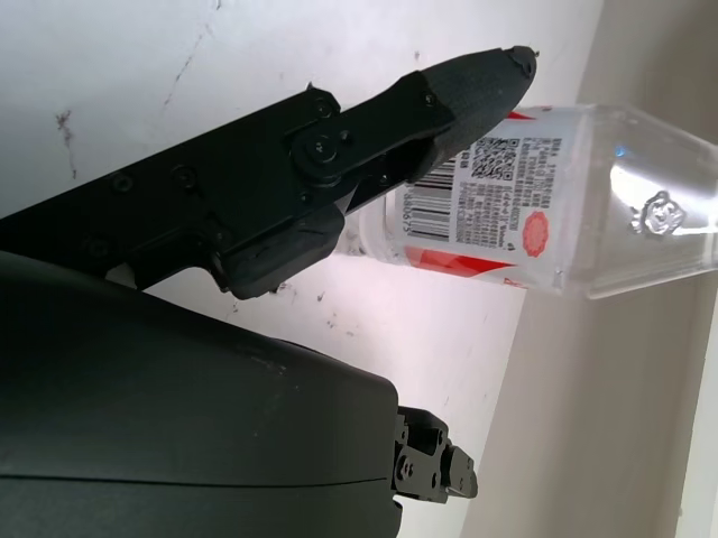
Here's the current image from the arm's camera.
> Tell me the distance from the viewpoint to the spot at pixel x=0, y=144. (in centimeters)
Approximately 10.1 cm.
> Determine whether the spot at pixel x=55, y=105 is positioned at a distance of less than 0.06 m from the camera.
No.
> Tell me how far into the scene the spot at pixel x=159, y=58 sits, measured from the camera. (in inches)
Roughly 5.0 in.
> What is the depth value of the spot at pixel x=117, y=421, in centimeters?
Depth: 5.3 cm.
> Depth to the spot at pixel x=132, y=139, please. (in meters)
It's roughly 0.124 m from the lens.
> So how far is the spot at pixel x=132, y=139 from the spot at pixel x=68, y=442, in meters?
It's about 0.100 m.
